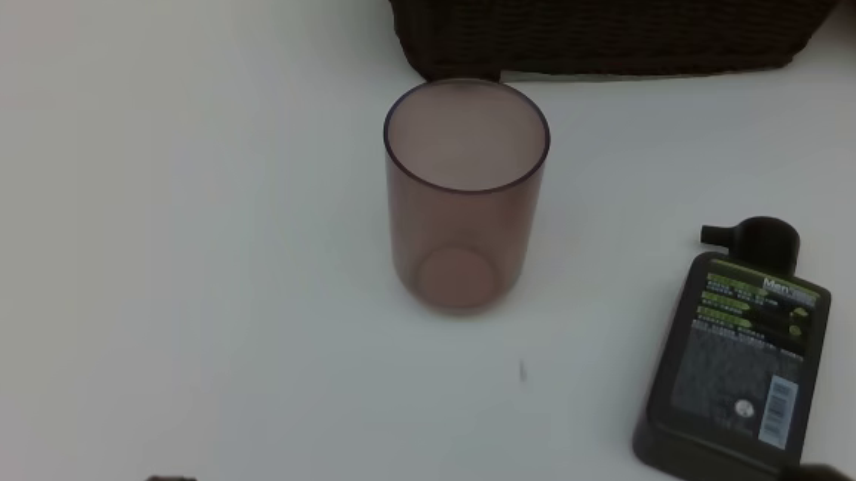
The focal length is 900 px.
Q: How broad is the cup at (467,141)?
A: About 6.4 centimeters.
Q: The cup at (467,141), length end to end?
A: About 10.8 centimeters.
